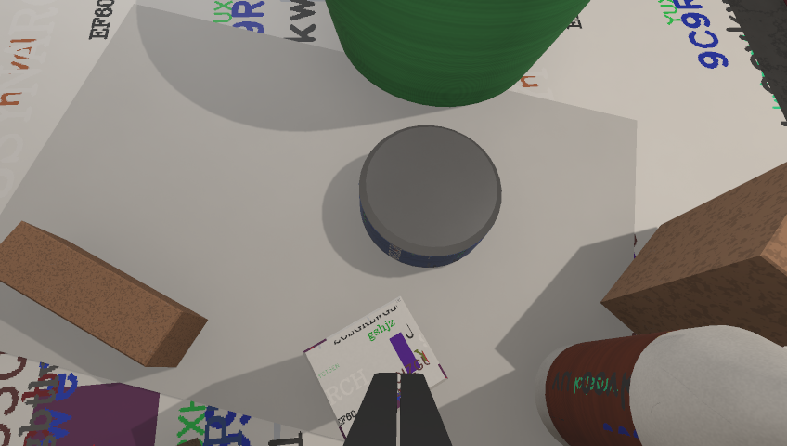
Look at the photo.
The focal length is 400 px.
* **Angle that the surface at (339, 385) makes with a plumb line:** 90 deg
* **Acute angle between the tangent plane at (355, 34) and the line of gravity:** 11 deg
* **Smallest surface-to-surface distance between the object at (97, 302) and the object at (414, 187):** 10.6 cm
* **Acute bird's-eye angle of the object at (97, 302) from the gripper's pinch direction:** 26 deg
